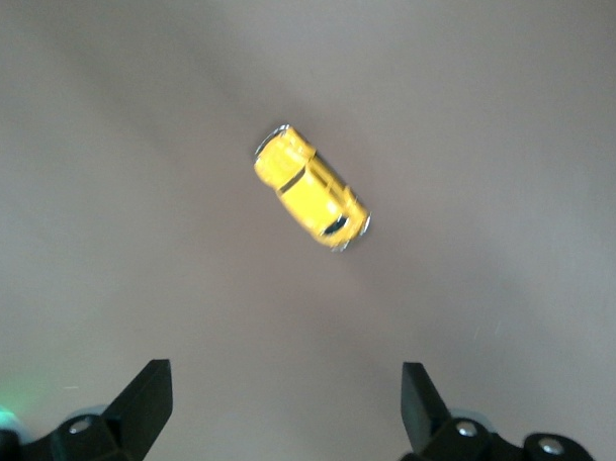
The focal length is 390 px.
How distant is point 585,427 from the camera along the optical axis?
35.3 centimetres

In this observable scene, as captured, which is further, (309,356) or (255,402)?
(255,402)

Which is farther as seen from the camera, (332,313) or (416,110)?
(332,313)

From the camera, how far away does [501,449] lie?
0.101 meters

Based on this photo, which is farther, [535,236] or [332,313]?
[332,313]

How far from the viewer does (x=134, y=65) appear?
33.3 centimetres

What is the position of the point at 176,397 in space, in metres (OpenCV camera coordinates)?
(-0.148, 0.189, 0.443)

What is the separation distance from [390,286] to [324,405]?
0.507ft

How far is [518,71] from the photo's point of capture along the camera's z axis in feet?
0.907

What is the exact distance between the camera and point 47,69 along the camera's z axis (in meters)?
0.350

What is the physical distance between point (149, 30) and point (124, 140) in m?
0.096

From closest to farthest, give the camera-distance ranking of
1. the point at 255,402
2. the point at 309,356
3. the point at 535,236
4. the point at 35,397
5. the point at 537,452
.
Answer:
the point at 537,452 → the point at 535,236 → the point at 309,356 → the point at 255,402 → the point at 35,397

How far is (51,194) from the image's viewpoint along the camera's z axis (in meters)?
0.392

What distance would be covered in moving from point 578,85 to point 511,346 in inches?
8.63

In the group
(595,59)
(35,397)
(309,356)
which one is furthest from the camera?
(35,397)

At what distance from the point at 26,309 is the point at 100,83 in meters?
0.279

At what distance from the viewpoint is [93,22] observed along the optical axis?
0.329 meters

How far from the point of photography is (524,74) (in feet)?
0.906

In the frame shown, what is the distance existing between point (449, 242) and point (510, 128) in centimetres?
10.0

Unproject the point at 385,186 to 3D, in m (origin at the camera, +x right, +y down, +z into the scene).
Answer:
(0.064, -0.036, 0.323)

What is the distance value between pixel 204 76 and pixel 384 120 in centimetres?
15.3

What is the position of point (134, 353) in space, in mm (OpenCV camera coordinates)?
(-192, 136, 435)

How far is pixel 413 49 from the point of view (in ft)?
0.938
